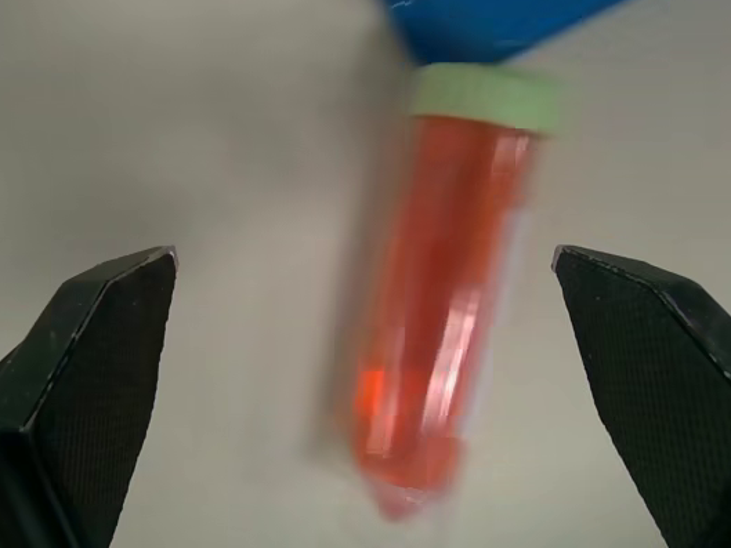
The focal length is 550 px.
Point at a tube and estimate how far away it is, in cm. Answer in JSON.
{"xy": [441, 300], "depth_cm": 13.1}
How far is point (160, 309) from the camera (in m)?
0.091
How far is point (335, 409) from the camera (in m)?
0.154
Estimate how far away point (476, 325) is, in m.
0.134
